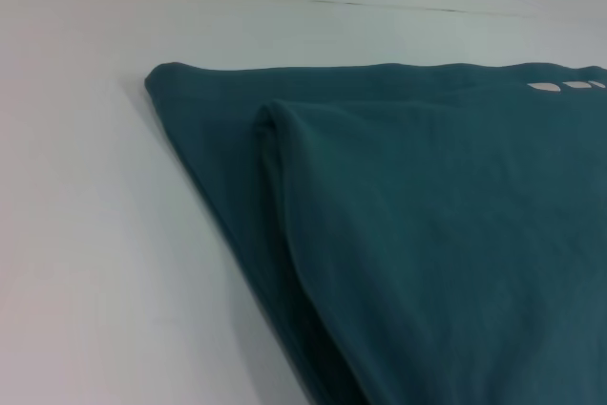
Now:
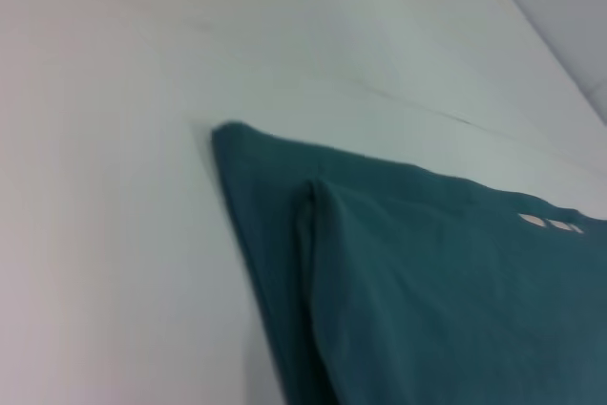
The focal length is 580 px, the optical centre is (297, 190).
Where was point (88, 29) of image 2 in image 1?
out of view
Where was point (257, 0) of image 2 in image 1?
out of view
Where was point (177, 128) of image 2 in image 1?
[104, 89]
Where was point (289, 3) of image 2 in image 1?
out of view
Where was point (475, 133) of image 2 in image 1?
[462, 12]
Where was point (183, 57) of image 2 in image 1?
[101, 13]
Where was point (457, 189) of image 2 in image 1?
[449, 76]
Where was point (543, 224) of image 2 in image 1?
[558, 89]
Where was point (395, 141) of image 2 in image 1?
[368, 43]
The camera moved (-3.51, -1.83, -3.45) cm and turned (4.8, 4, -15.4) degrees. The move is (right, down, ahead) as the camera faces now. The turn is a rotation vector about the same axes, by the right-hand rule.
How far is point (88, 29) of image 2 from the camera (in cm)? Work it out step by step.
Same point in image 1: out of view, so can't triangulate
Depth by eye ≈ 32.6 cm
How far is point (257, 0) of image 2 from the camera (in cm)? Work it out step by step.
Same point in image 1: out of view, so can't triangulate
Depth by eye ≈ 47.0 cm
